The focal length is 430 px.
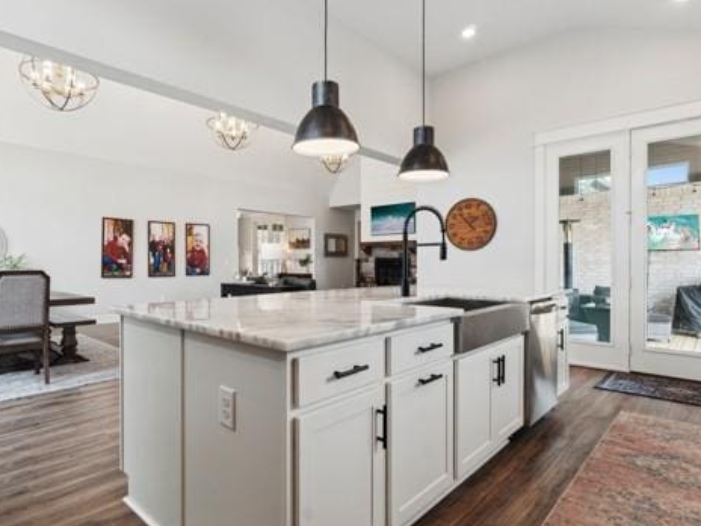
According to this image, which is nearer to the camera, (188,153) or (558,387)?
(558,387)

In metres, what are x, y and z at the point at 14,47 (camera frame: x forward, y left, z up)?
(2.26, 1.91, 1.22)

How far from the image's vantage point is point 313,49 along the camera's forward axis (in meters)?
3.93

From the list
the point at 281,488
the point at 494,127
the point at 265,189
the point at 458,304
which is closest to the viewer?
the point at 281,488

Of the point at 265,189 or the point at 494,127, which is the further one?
the point at 265,189

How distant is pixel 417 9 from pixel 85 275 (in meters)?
6.66

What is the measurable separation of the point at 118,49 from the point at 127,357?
1921mm

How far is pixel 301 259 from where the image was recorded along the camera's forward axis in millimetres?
12929

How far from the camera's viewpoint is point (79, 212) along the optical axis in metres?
7.08

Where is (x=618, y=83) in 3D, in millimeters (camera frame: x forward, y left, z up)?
(4590, -2675, 1804)

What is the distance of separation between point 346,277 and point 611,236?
9048 mm

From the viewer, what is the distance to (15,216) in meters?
6.37

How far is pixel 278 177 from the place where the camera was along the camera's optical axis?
34.3ft

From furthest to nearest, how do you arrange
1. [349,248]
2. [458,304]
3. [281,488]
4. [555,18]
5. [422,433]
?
[349,248]
[555,18]
[458,304]
[422,433]
[281,488]

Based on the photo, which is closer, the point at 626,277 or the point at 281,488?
the point at 281,488

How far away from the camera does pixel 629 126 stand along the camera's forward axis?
4.51 m

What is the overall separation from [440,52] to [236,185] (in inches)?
234

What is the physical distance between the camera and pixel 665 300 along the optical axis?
14.5ft

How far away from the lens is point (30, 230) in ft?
21.4

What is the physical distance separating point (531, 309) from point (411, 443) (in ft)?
4.92

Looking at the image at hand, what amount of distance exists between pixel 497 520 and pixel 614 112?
426cm

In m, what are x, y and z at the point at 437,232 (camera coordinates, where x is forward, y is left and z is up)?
(5.81, -1.13, 0.41)

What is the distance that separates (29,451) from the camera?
94.2 inches
